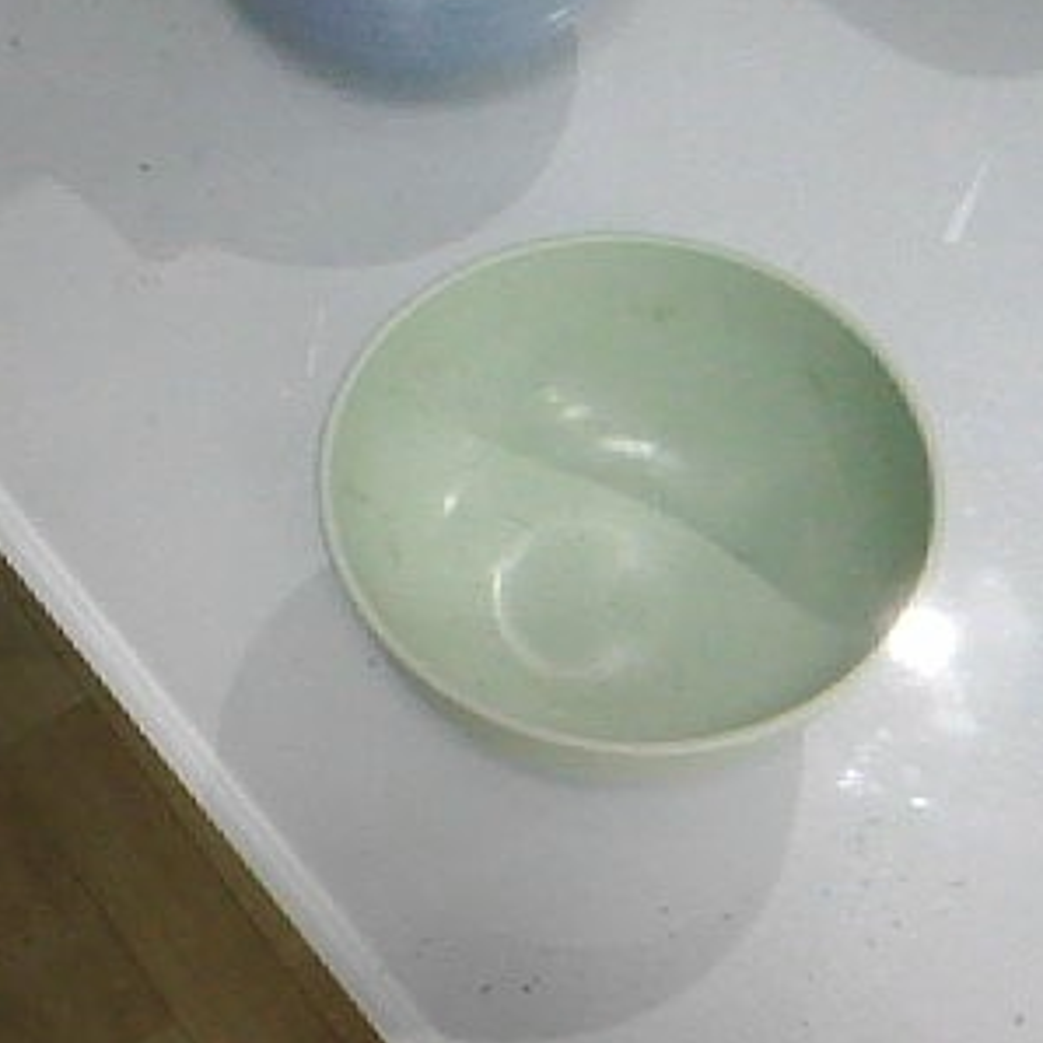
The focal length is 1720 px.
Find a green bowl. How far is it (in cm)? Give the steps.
Pixel: (628, 481)
Endpoints: (424, 294), (820, 690)
Apparent size = √((820 − 424)² + (690 − 294)²) = 560 px
Physical size ≈ 12.5 cm
Distance from the camera = focal length × physical size ÷ apparent size = 1720 × 12.5 ÷ 560 = 38.4 cm
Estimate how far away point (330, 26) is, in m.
0.472
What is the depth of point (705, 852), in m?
0.394
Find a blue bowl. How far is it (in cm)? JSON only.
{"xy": [386, 1], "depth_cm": 45.5}
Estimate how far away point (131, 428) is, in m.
0.444
